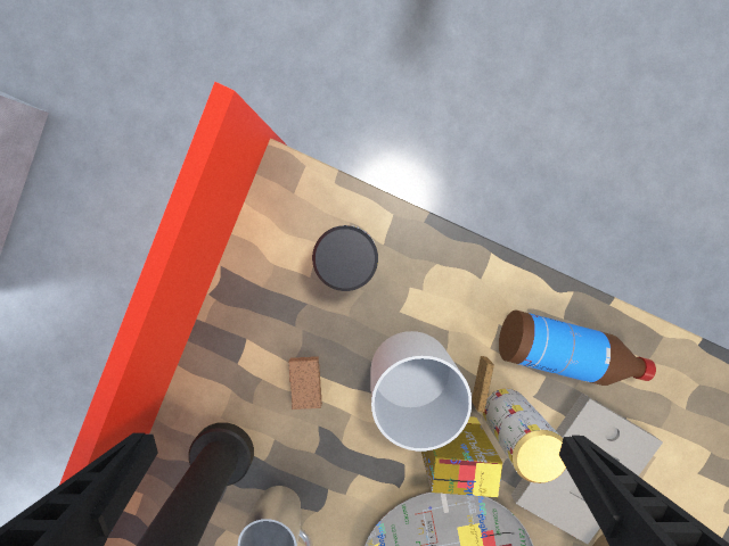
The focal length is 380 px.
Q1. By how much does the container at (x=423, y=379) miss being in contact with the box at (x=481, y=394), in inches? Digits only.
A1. 1.4

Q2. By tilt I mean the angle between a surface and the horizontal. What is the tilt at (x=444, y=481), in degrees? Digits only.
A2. 0

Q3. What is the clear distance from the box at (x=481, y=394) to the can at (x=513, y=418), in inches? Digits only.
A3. 0.3

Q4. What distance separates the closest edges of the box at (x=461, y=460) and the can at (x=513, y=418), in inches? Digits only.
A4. 0.4

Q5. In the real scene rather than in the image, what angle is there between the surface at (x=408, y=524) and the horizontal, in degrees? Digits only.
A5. 0

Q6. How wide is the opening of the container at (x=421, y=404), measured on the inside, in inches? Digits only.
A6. 4.4

